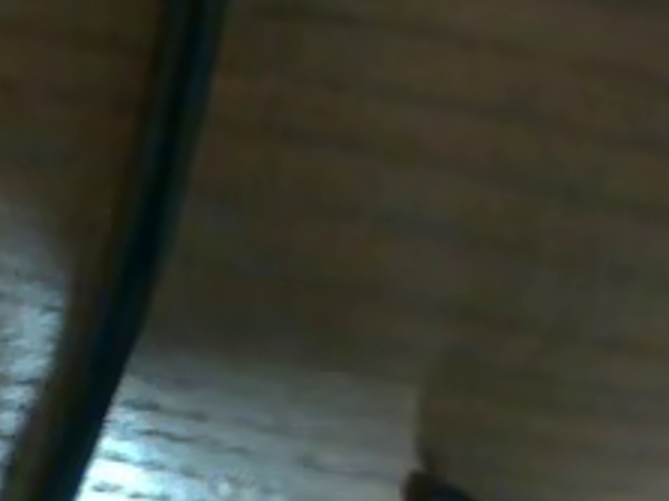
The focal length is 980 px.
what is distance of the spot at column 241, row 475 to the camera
The scene depth at the spot at column 241, row 475 is 9.6 centimeters.
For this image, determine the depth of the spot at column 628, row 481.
In camera coordinates, the spot at column 628, row 481 has a depth of 10.2 centimeters.
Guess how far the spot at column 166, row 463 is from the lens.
The spot at column 166, row 463 appears at a camera distance of 9.4 centimeters.
